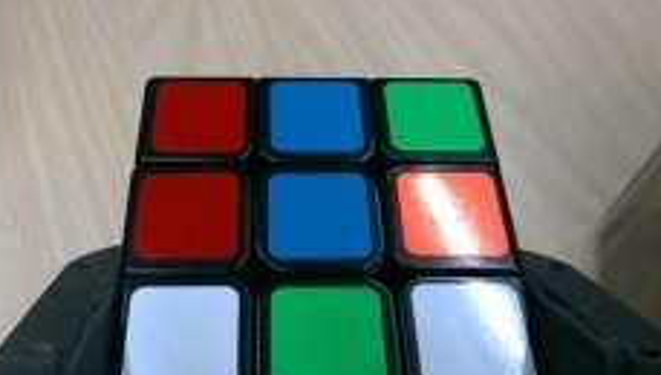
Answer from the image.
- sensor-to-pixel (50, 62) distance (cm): 22.8
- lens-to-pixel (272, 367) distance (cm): 6.8
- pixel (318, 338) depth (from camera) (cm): 7.0
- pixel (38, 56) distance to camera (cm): 22.9
